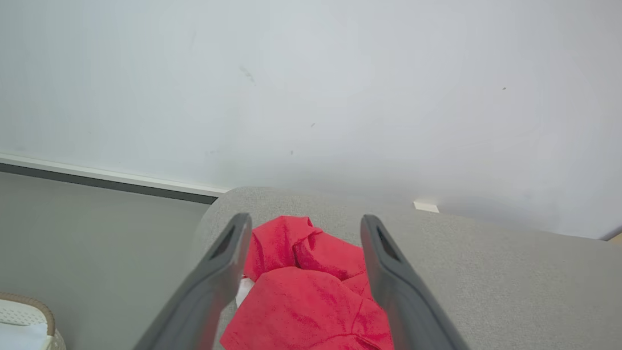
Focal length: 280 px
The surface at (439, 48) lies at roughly 48 cm from the camera.
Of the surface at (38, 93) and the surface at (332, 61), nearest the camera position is the surface at (332, 61).
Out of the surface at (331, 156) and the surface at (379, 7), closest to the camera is the surface at (379, 7).
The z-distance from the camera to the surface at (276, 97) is 55 cm.
